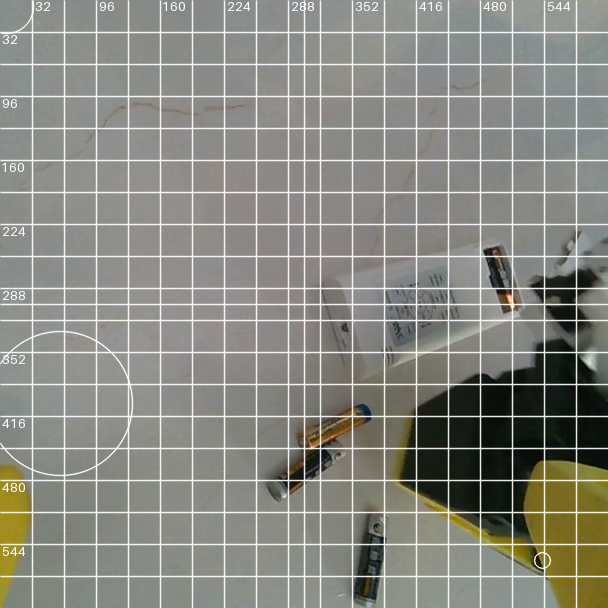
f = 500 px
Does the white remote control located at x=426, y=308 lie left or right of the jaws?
right
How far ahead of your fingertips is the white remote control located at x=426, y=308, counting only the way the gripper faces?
184 mm
